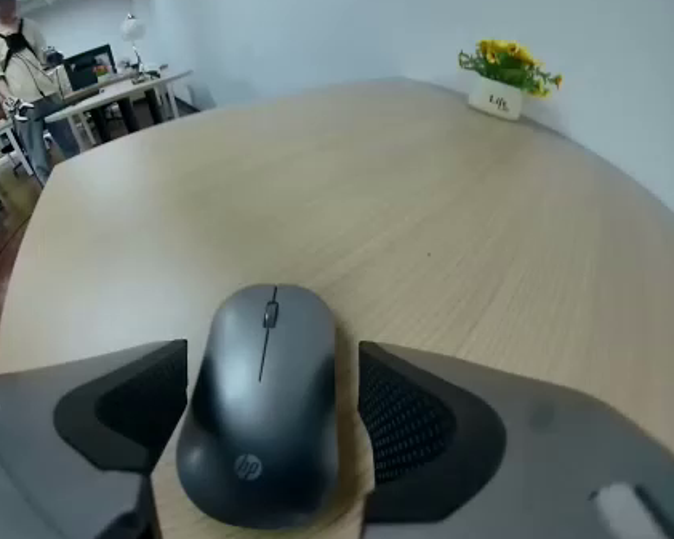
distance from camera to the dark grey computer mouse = 0.08 meters
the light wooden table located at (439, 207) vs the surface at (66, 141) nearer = the light wooden table located at (439, 207)
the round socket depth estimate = not in the image
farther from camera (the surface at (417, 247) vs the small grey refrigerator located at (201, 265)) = not in view
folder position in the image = not in frame
